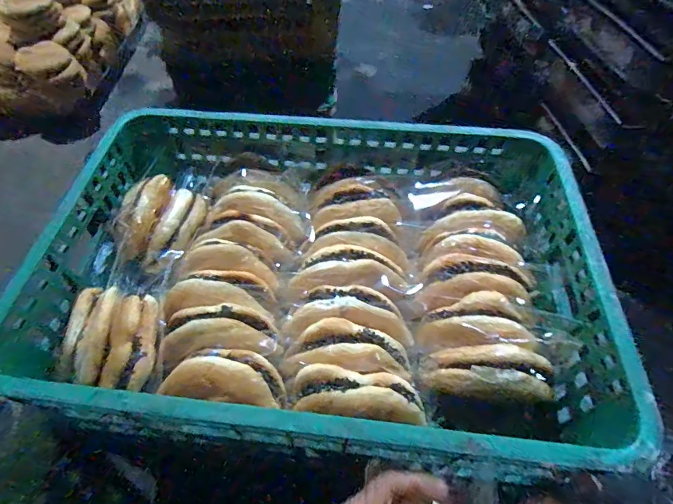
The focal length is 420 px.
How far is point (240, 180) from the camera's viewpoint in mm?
608

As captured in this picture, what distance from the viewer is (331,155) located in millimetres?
624

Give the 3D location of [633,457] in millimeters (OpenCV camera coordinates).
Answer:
(235, 164, 353)

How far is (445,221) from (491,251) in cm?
7.1

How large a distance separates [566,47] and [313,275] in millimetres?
941

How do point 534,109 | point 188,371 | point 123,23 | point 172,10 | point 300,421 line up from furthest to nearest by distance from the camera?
point 123,23 → point 534,109 → point 172,10 → point 188,371 → point 300,421

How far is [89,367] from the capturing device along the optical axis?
17.39 inches

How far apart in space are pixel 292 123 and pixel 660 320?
855 millimetres

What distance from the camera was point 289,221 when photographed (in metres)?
0.578

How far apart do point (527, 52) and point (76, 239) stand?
1.201 meters

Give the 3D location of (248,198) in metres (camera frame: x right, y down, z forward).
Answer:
(-0.124, -0.075, 0.577)

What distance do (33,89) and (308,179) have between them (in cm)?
117.6

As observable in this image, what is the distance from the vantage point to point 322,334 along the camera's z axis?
47.5 cm

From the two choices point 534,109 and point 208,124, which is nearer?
point 208,124

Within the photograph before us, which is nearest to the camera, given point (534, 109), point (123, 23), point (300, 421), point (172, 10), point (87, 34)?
point (300, 421)

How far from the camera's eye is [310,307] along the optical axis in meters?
0.496

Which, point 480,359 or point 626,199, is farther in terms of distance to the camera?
point 626,199

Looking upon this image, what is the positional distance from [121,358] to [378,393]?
11.10 inches

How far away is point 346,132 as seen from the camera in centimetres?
60.7

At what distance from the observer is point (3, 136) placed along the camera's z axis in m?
1.264

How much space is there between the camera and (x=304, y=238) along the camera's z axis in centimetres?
59.2

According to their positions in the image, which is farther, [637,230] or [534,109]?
[534,109]

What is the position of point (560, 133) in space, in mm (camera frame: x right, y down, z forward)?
(551, -294, 1081)
